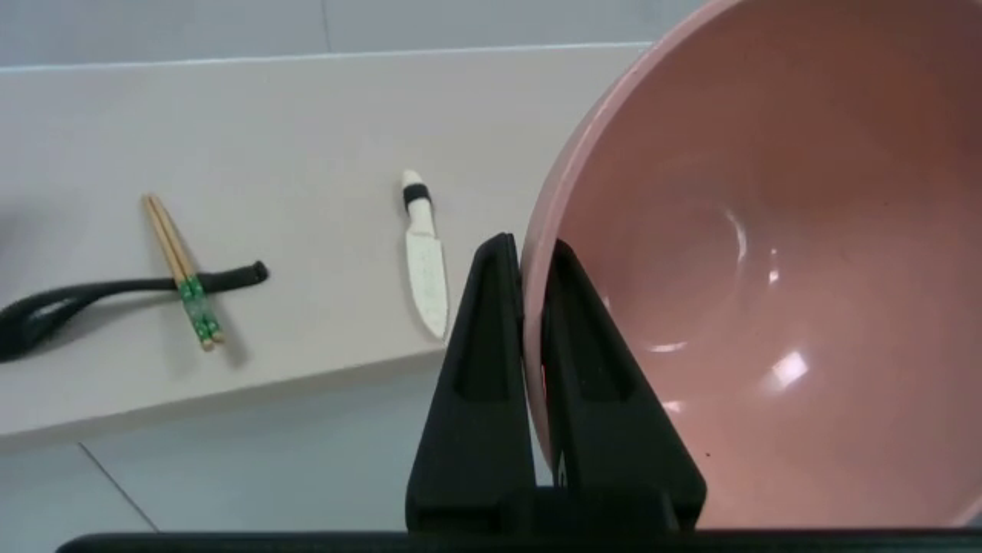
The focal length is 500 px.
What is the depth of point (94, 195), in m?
0.44
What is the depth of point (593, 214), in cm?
14.4
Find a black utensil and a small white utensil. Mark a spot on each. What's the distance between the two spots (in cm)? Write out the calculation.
Black utensil: at (92, 295), depth ≈ 32.5 cm
Small white utensil: at (425, 277), depth ≈ 38.9 cm
Offset in the image plane ≈ 21.0 cm
Depth offset = 38.9 - 32.5 = 6.4 cm
Total distance = √(offset in the image plane² + depth offset²) = √(21.0² + 6.4²) = 22.0 cm
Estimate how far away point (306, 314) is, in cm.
35.9
